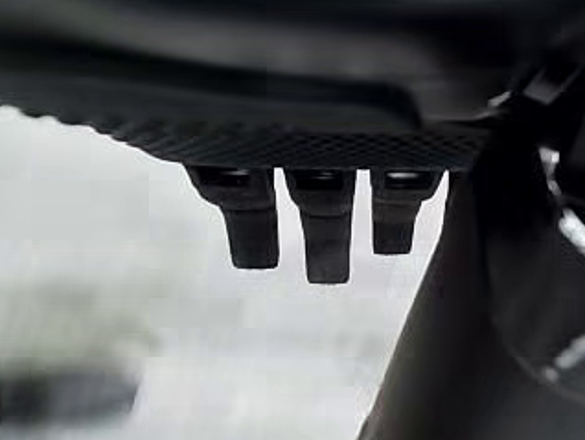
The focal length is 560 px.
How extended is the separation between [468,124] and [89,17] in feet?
0.14

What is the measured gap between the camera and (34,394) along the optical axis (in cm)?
57.9

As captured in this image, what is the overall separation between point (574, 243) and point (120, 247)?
0.59 metres

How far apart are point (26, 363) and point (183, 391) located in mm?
141

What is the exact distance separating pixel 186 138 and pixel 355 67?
0.04m

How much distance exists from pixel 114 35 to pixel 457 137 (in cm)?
4.3

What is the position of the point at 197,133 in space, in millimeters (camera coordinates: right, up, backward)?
(-13, 13, -87)

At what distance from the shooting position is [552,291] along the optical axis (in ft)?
0.21

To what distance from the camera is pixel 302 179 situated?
0.432ft

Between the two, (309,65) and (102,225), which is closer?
(309,65)

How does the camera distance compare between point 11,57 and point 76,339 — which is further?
point 76,339

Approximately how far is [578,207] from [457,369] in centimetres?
2.9

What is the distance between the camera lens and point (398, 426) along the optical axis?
9.1cm

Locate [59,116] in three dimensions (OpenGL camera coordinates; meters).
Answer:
(-0.028, 0.013, -0.079)

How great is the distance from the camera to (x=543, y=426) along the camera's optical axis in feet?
0.22

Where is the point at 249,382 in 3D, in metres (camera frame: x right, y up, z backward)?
(-0.044, -0.176, -0.626)

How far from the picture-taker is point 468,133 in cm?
7.4

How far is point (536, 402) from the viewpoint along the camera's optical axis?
6.8 cm

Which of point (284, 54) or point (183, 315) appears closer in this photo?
point (284, 54)

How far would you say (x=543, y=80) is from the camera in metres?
0.06

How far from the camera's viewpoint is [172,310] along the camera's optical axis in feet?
2.02
